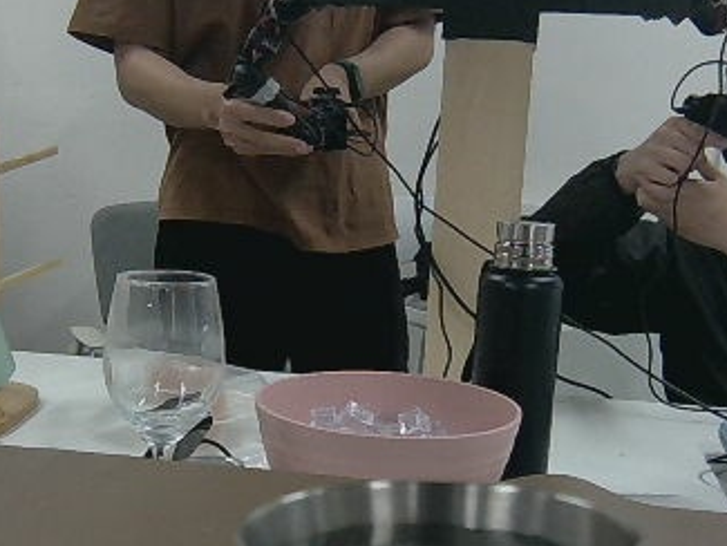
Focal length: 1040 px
Find the distance between point (325, 128) and the camera.
(A) 140.1 cm
(B) 75.0 cm
A
Find the distance between point (419, 399) and the camera.
(A) 84.6 cm
(B) 46.2 cm
A
Find the distance between point (464, 209) and the camera.
(A) 55.9 cm
(B) 27.6 cm
(C) 113.2 cm
C
Find the distance between point (461, 412) and the camera.
(A) 233.7 cm
(B) 82.2 cm
(C) 138.6 cm
(D) 394.0 cm
B
Find the distance between point (305, 155) and the camera.
(A) 151.9 cm
(B) 89.8 cm
A
Find the distance between point (267, 419) and the camera.
(A) 287.7 cm
(B) 71.7 cm
(C) 576.2 cm
(D) 143.7 cm
B
